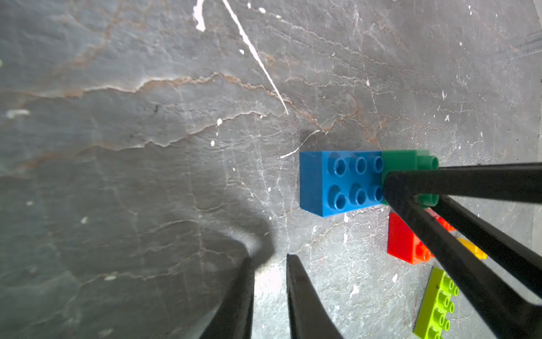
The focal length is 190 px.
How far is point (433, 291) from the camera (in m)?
0.18
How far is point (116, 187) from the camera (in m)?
0.07
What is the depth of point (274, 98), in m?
0.10
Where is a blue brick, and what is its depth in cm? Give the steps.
Position in the image: (339, 177)
Edge pixels: (341, 151), (342, 212)
Size in pixels = √((342 - 341)² + (212 - 151)²) = 61 px
Real size ≈ 3.0 cm
Depth = focal length × real size / size in pixels = 190 × 3.0 / 61 = 9.3 cm
